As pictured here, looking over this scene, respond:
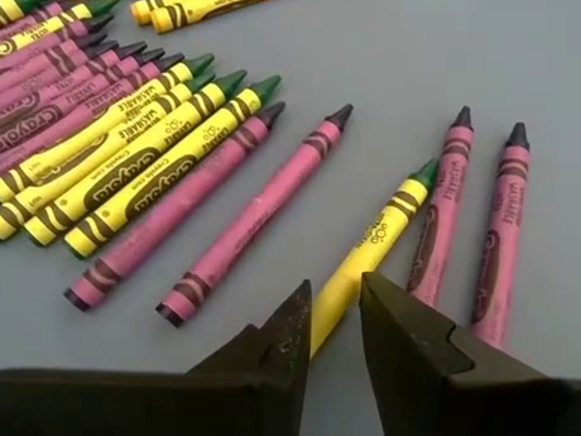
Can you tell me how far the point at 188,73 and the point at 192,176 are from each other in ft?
0.142

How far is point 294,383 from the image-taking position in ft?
0.207

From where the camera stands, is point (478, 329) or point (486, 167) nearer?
point (478, 329)

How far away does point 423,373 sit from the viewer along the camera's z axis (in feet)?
0.205

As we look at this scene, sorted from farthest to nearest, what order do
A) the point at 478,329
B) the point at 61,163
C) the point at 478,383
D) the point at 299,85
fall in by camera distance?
the point at 299,85, the point at 61,163, the point at 478,329, the point at 478,383

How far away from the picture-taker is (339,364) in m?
0.108

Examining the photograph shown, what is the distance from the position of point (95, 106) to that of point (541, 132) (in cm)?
15.4

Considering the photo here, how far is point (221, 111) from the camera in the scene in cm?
13.8

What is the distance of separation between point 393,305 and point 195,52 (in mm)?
126

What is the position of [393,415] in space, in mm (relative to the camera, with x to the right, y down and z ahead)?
(20, 37, 77)

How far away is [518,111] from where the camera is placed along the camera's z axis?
5.73 inches

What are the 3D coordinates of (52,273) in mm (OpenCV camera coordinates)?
(-71, 17, 120)

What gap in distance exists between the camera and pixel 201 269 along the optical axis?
0.114 meters

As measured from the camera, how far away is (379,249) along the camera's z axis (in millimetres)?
116

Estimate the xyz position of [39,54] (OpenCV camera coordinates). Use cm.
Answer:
(-9.2, -6.0, 14.9)

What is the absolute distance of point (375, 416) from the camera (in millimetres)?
103

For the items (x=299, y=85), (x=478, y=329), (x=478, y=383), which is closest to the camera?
(x=478, y=383)

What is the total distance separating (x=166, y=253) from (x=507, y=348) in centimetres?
10.0

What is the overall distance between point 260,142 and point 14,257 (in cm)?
8.4

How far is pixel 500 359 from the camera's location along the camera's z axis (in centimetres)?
6.2

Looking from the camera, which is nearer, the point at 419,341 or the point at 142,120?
the point at 419,341

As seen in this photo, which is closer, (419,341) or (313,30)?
(419,341)

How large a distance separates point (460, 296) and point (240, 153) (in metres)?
0.080
